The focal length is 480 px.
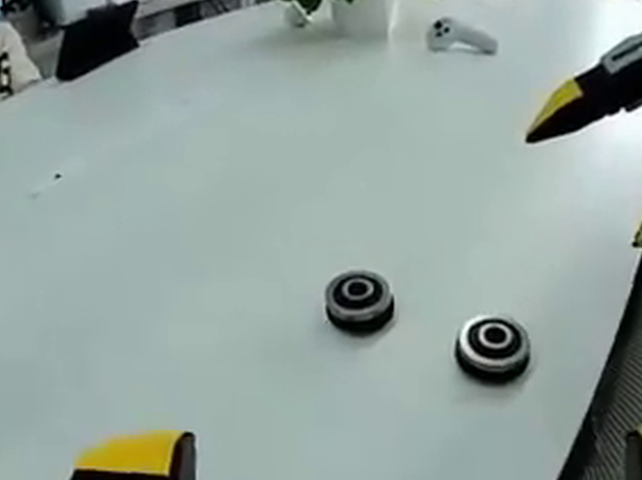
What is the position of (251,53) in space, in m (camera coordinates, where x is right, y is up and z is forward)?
(-0.144, 0.349, 0.868)

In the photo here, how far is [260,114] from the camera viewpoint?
1.983 feet

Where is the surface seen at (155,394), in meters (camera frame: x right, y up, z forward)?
(-0.106, -0.094, 0.277)

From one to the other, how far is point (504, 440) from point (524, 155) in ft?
1.067

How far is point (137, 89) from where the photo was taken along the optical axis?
0.772m

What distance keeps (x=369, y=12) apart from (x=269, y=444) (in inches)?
33.20

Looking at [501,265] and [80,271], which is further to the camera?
[80,271]

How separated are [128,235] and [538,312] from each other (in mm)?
346

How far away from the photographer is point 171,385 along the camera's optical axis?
11.09 inches

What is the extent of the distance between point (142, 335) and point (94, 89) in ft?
2.241

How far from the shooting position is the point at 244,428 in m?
0.253

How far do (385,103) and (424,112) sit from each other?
59 mm

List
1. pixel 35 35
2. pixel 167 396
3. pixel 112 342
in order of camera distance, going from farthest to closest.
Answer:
pixel 35 35, pixel 112 342, pixel 167 396

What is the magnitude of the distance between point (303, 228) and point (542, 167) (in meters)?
0.243

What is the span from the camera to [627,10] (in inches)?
46.39

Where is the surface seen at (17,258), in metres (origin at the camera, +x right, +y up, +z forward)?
(-0.306, -0.021, 0.411)

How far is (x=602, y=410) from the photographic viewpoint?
0.243 m

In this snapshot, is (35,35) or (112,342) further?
(35,35)

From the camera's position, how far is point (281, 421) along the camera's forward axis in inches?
10.03

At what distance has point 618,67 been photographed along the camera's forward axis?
23.2 cm

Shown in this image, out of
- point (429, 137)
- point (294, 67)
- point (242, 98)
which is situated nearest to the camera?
point (429, 137)

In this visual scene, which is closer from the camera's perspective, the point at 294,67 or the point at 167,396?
the point at 167,396

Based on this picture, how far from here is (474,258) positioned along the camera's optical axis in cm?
34.2
